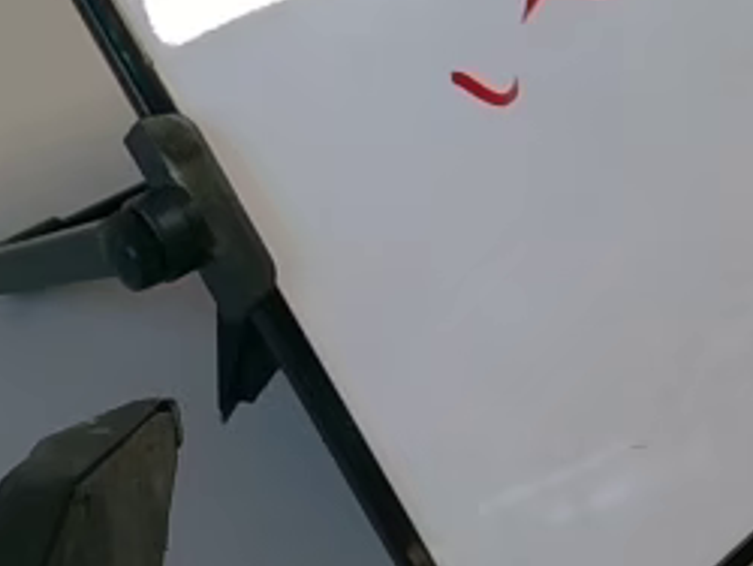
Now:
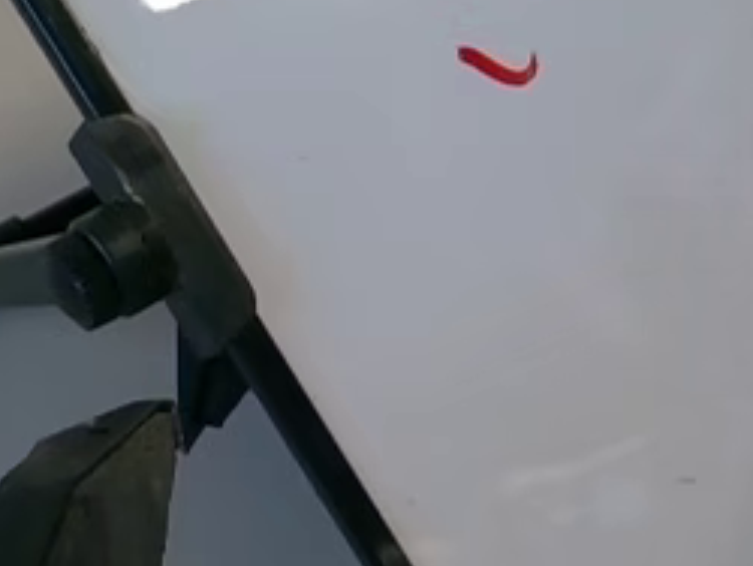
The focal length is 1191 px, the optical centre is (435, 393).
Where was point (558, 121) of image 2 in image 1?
[541, 140]
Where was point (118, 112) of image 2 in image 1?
[167, 112]
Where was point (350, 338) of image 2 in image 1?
[357, 311]
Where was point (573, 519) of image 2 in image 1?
[544, 475]
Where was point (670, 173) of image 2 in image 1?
[633, 184]
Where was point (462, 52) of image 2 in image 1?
[454, 76]
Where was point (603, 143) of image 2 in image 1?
[575, 156]
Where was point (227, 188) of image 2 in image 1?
[256, 181]
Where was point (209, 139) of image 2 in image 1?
[242, 140]
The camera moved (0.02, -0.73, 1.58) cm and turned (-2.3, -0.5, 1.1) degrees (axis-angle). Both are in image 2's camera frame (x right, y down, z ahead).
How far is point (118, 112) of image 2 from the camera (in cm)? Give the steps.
Same point in image 1: (167, 112)
Lens distortion: small
With the camera's turn undone = (167, 112) rotated by (2.3, 0.5, -1.1) degrees = (169, 67)
Disparity in x = 169 - 118 = 51 px
Pixels from centre = 169 - 435 = -266 px
Depth = (focal length · move right - pixels from centre · move ahead) / disparity = (1191 · 0.02 - (-266) · 1.58) / 51 = (23.82 - (-420.28)) / 51 = 444.1 / 51 = 8.7 cm
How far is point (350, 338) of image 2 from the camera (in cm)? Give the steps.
Same point in image 1: (357, 311)
Lens distortion: small
With the camera's turn undone = (357, 311) rotated by (2.3, 0.5, -1.1) degrees = (365, 264)
Disparity in y = 264 - 338 = -74 px
Pixels from centre = 264 - 393 = -129 px
Depth = (focal length · move down - pixels from centre · move ahead) / disparity = (1191 · (-0.73) - (-129) · 1.58) / (-74) = (-869.43 - (-203.82)) / (-74) = -665.61 / (-74) = 9.0 cm
